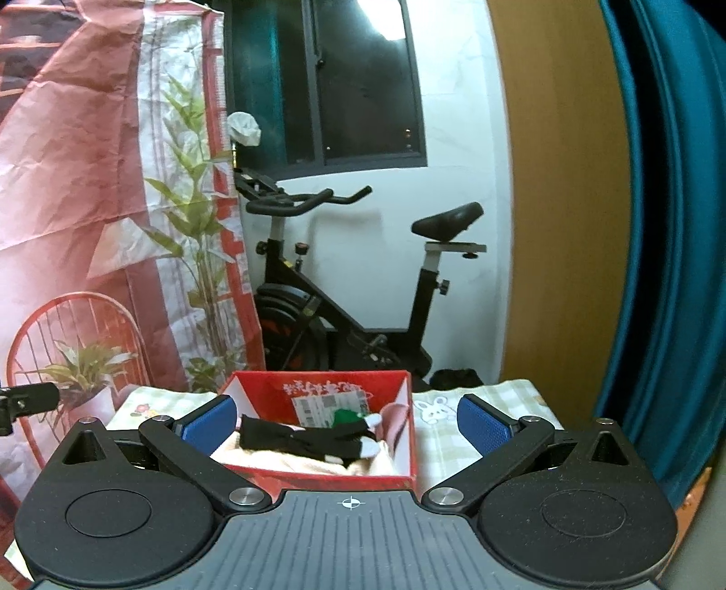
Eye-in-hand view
Check: point 104,88 nearer than 28 centimetres to camera? (Y/N)
Answer: N.
What distance separates point 428,416 from the camera? Use cm.
Answer: Around 62.5 centimetres.
What is the distance between the camera and point 226,288? Use cm.
Answer: Around 110.6 centimetres.
